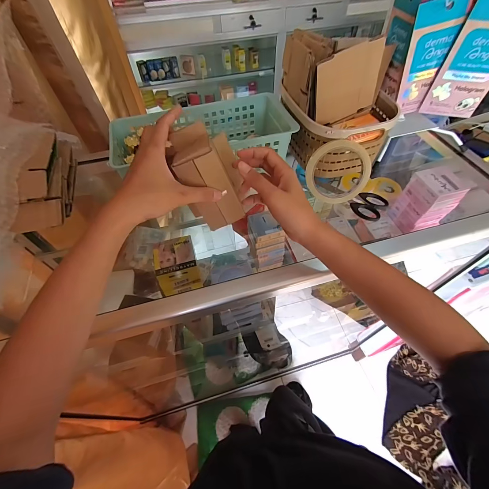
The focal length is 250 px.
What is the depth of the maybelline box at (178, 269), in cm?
55.4
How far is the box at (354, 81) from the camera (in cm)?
37.5
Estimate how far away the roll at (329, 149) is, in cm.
40.1
